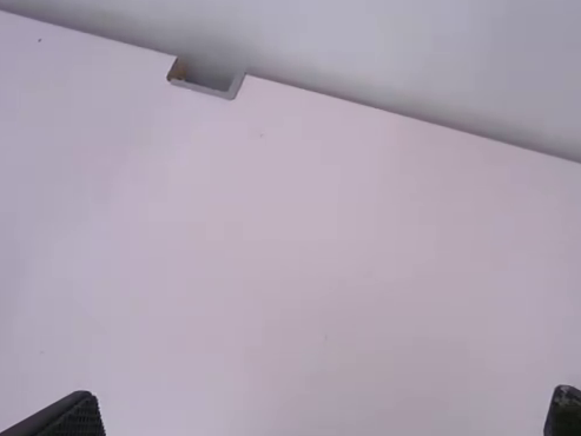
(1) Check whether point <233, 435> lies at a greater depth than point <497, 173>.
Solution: No.
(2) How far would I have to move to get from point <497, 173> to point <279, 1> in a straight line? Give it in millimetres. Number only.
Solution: 228
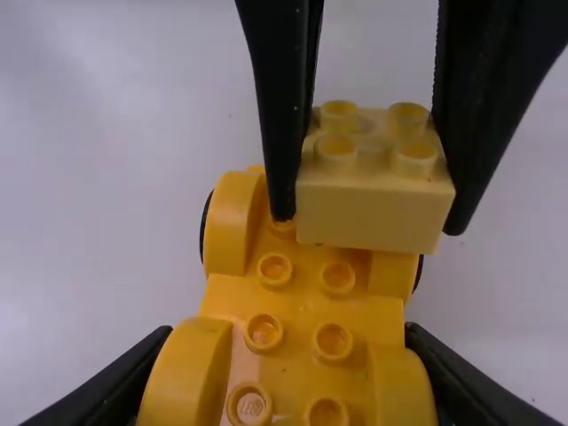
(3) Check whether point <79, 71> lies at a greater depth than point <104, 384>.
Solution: Yes.
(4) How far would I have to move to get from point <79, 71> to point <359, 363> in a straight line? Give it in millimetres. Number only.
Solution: 204
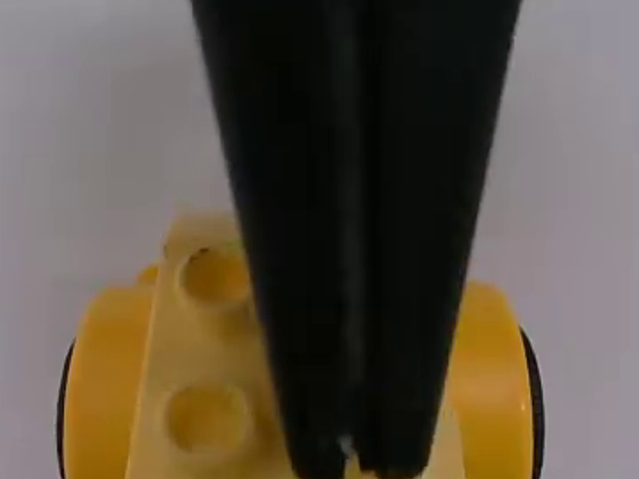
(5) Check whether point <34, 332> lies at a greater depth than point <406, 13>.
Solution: Yes.
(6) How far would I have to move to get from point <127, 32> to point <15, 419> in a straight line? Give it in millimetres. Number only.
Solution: 100
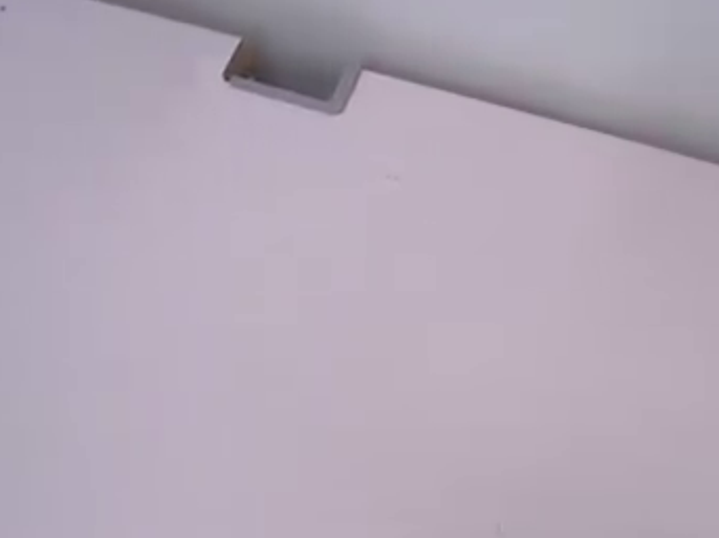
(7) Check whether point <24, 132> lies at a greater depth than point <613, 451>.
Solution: Yes.
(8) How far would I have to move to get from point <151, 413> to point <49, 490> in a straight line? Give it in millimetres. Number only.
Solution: 49
